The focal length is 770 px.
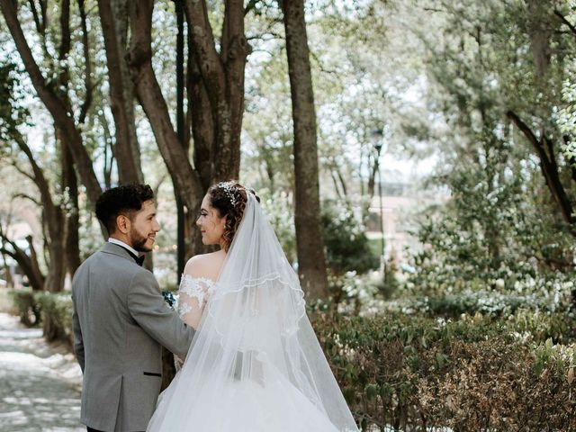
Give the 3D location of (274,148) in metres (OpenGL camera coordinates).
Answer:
(-0.71, 3.45, -39.28)

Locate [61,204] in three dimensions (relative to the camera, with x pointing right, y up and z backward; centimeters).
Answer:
(-619, 31, -2114)

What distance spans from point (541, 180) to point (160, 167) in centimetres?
2243

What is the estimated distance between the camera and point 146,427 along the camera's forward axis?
4230 millimetres

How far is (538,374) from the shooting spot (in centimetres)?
513

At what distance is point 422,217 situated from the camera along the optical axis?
3359cm

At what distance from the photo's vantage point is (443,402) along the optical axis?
16.8ft

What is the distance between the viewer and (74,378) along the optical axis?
15.2 metres

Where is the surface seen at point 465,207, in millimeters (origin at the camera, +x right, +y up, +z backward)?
(3588, 173, -15609)

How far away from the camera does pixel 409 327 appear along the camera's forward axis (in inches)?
268

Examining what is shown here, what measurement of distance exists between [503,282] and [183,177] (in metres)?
7.46

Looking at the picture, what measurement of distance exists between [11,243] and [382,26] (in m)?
20.2

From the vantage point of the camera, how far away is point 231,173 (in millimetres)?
8664

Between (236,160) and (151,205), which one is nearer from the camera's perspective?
(151,205)

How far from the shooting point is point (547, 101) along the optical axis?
14.4m

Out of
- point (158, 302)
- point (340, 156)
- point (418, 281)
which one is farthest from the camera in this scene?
point (340, 156)

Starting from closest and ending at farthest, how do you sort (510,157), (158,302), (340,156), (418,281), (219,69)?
1. (158,302)
2. (219,69)
3. (418,281)
4. (510,157)
5. (340,156)

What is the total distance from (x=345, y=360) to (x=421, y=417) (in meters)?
1.01

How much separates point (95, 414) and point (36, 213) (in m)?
45.3

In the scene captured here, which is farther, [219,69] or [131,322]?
[219,69]

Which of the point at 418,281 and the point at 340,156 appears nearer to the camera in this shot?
the point at 418,281

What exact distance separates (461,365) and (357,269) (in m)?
17.3

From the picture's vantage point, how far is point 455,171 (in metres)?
19.3
